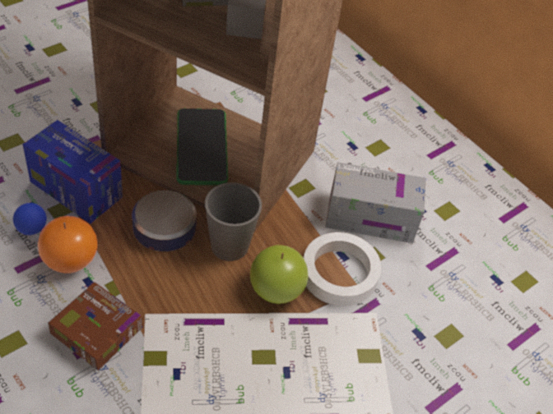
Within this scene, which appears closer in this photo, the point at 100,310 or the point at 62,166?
the point at 100,310

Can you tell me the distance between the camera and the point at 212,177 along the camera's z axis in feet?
3.851

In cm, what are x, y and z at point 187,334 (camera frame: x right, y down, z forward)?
(-11.1, 15.9, 102.5)

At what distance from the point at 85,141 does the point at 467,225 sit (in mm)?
551

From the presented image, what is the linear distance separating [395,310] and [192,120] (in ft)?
1.388

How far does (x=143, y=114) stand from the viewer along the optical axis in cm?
124.0

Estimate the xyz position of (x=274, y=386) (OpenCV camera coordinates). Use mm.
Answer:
(-2, 216, 990)

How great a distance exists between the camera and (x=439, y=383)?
1015 mm

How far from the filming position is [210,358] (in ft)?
3.301

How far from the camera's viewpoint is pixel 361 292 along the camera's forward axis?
1.062 meters

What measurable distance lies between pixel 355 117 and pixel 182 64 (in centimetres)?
29.6

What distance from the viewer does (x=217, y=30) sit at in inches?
39.63

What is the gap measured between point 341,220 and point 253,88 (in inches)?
10.65

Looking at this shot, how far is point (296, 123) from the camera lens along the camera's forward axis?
1.094m

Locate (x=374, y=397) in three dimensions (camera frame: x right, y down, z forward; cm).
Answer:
(11.9, 23.0, 99.3)

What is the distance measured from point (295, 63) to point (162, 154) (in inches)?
12.31

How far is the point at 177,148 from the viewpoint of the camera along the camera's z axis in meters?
1.206

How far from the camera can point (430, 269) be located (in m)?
1.128

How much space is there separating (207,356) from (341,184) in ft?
0.970
